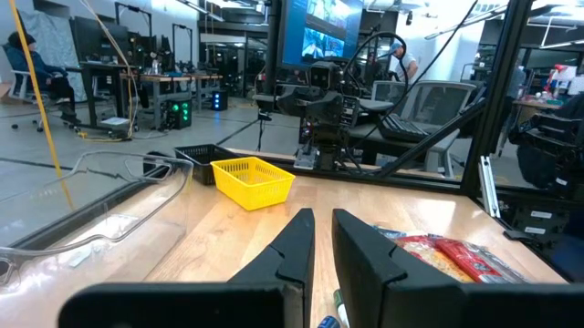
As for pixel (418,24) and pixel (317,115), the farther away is pixel (418,24).
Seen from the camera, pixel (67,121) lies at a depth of 436cm.
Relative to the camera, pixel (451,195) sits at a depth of 73cm.
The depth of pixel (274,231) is 48cm.
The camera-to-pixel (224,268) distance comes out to 39cm.
